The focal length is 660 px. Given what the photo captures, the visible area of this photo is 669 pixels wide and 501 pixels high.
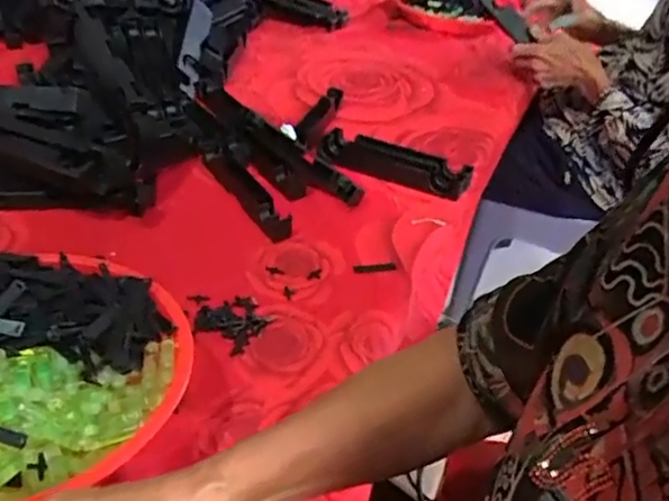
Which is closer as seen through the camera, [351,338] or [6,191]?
[351,338]

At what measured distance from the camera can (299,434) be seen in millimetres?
378

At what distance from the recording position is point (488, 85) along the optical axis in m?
1.15

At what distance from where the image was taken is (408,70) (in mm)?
1128

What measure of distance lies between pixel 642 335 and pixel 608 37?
1.10m

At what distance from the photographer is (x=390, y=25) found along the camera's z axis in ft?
4.34

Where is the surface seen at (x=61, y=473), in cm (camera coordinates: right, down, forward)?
(-17.6, 14.4, 42.4)

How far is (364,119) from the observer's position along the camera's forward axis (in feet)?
3.29

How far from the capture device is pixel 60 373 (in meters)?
0.46

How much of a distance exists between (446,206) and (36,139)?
1.593ft

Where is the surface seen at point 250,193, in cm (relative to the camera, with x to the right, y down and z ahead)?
(-9.7, -6.5, 75.6)

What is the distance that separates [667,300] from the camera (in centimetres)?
26.7

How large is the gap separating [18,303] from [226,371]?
17.9 cm

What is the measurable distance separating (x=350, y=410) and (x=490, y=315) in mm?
102

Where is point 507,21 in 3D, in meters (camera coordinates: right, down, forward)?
(0.291, -0.385, 1.107)

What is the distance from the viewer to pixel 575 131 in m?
1.10

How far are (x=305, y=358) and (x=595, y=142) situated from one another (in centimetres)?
71.1

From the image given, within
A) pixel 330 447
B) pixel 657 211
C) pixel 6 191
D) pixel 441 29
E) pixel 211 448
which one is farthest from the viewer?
pixel 441 29

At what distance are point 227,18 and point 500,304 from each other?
0.93m

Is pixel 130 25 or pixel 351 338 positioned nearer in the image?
pixel 351 338

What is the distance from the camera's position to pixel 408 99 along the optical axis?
3.468 ft

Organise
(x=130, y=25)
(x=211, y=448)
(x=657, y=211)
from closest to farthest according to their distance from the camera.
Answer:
1. (x=657, y=211)
2. (x=211, y=448)
3. (x=130, y=25)

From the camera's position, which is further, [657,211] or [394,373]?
[394,373]
